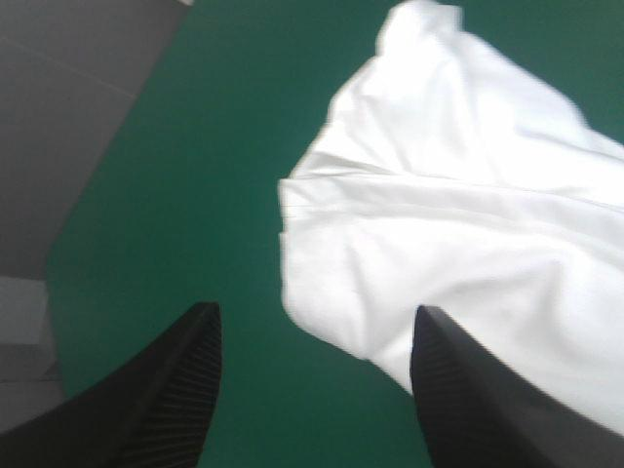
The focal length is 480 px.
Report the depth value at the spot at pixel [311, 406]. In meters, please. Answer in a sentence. The z-distance from the camera to the spot at pixel [311, 406] is 0.305 m.
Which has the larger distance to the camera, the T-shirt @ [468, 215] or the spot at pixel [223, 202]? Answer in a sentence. In terms of distance to the camera, between the T-shirt @ [468, 215] and the spot at pixel [223, 202] the larger belongs to the spot at pixel [223, 202].
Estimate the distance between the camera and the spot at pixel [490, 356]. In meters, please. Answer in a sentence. The spot at pixel [490, 356] sits 0.094 m from the camera.
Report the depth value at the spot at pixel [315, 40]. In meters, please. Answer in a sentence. The camera sees the spot at pixel [315, 40] at a depth of 0.386 m.
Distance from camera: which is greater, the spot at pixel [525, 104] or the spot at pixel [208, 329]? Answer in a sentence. Looking at the spot at pixel [525, 104] and the spot at pixel [208, 329], the one further back is the spot at pixel [525, 104].
